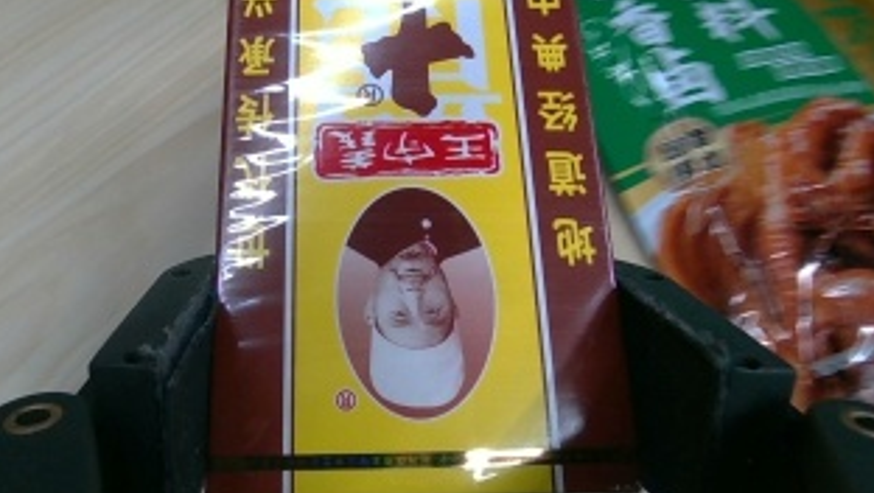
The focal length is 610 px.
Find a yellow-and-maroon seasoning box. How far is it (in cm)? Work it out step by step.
Location: (418, 379)
Endpoints: (222, 212), (603, 212)
Apparent size = 603 − 222 = 381 px
Real size ≈ 5.7 cm
Depth = focal length × real size ÷ apparent size = 610 × 5.7 ÷ 381 = 9.1 cm
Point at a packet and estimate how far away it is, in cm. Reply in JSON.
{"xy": [768, 57], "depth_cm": 20.4}
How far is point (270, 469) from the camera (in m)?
0.080
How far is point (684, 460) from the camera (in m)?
0.073
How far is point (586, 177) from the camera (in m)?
0.092
